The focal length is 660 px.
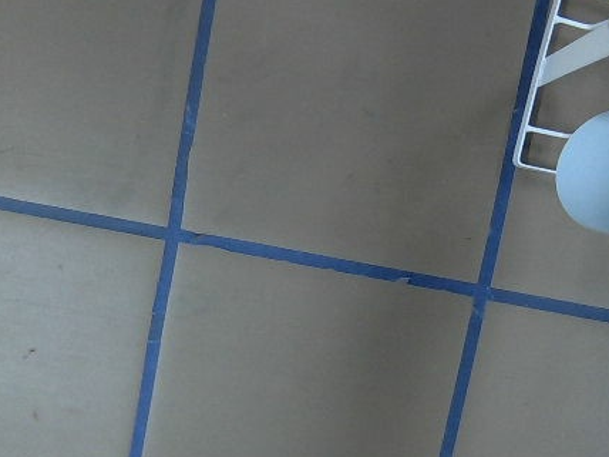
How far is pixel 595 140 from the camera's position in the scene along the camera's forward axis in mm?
378

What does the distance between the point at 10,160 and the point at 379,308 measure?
11.86 inches

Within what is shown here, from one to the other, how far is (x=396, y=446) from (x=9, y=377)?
12.12 inches

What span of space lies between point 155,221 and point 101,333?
0.321ft

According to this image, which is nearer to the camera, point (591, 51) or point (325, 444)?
point (591, 51)

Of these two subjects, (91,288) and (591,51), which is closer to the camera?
(591,51)

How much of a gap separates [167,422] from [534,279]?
0.303m

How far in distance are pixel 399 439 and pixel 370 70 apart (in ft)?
0.919

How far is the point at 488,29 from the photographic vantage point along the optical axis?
0.484 m

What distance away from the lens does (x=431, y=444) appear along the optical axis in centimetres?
50.4

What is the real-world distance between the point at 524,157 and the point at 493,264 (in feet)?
0.268

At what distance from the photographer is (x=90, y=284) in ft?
1.675

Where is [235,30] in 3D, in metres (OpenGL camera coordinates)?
(-0.051, 0.145, -0.494)

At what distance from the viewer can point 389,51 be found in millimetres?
489

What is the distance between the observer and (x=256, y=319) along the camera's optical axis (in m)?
0.505

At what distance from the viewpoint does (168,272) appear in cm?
50.7

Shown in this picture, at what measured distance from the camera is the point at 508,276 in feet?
1.618

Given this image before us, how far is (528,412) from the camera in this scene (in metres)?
0.498

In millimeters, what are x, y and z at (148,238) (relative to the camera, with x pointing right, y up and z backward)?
(-119, -8, -506)

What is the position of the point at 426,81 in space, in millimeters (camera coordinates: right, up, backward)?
(89, 107, -488)
